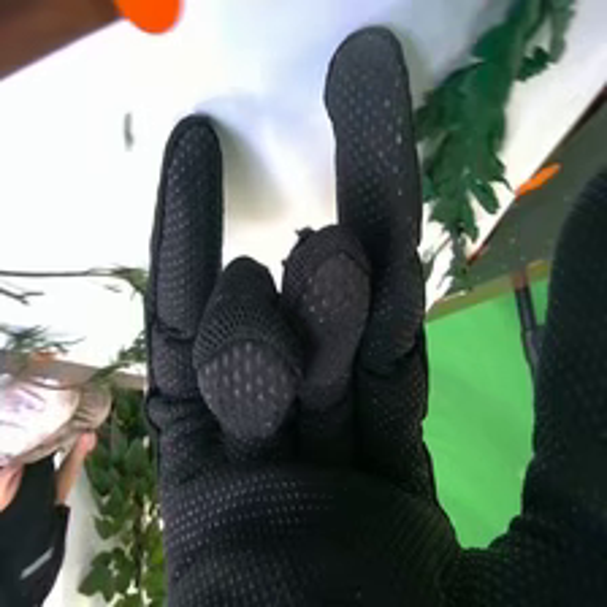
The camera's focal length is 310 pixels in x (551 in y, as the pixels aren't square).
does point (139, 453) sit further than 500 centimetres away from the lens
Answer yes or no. No
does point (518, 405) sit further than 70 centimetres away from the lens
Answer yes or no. Yes
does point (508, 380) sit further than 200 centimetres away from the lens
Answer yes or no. No
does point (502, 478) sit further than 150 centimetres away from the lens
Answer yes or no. No
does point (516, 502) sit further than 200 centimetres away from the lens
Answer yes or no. No
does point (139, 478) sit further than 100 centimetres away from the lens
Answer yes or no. Yes
